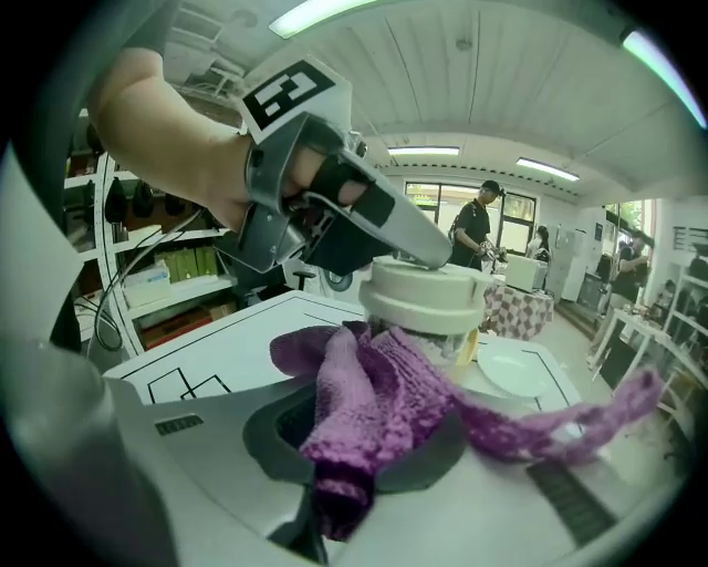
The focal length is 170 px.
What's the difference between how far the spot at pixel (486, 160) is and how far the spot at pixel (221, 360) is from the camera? 8.4 feet
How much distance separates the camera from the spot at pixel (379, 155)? 12.2 feet
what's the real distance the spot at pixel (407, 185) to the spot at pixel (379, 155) 4.6 feet
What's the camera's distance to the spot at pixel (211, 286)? 4.1 feet
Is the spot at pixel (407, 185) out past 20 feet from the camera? no
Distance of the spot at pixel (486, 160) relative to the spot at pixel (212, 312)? 19.0 feet
